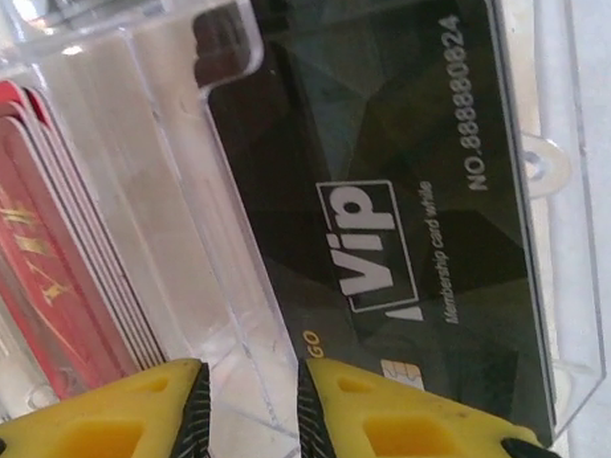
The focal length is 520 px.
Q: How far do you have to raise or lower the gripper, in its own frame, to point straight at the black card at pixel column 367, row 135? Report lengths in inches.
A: 1.6 inches up
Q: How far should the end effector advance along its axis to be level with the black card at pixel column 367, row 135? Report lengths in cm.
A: 2.0 centimeters
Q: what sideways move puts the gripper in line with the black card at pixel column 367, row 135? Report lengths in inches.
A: 0.8 inches to the right
